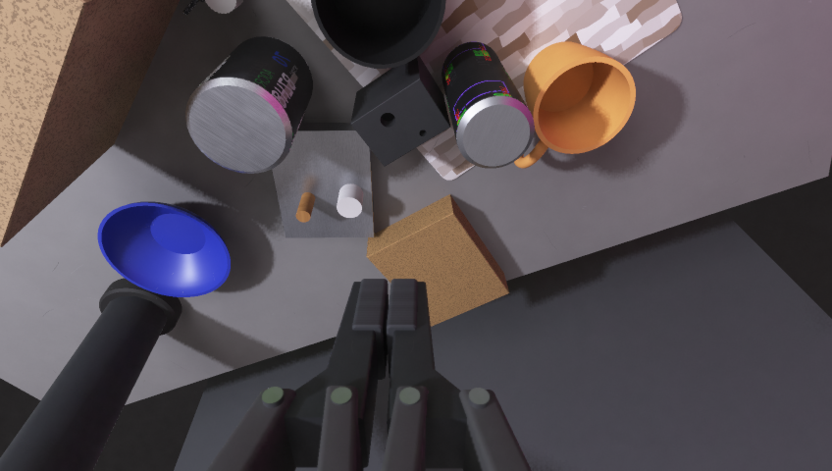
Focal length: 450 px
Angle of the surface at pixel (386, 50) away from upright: 0°
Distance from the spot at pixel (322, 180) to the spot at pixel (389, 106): 134 mm
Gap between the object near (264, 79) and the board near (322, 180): 5 mm
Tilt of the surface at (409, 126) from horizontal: 0°
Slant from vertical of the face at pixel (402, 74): 0°
